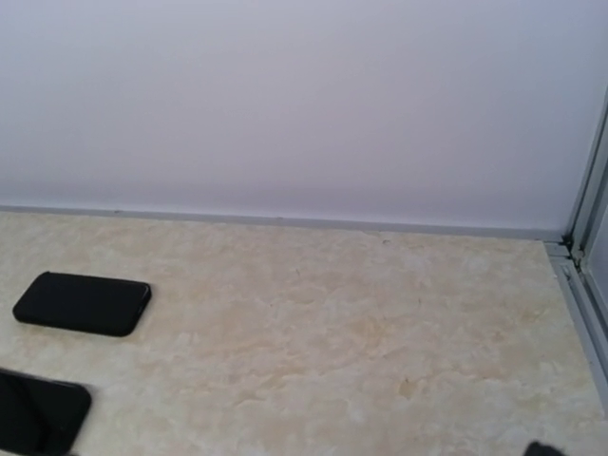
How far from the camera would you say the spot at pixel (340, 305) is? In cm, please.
50.2 cm or so.
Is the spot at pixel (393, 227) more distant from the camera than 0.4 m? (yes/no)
Yes
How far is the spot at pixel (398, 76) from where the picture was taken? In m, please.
Somewhere near 0.529 m.
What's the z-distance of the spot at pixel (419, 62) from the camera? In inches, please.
Depth: 20.4 in.
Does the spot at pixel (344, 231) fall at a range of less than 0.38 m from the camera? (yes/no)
No
